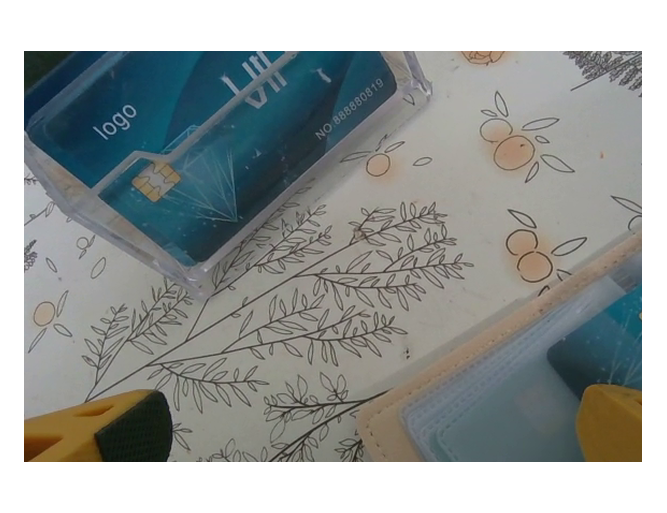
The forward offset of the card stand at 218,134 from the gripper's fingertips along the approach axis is 0.054 m.
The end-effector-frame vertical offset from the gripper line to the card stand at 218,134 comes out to 0.050 m up.
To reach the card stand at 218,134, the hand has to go left.
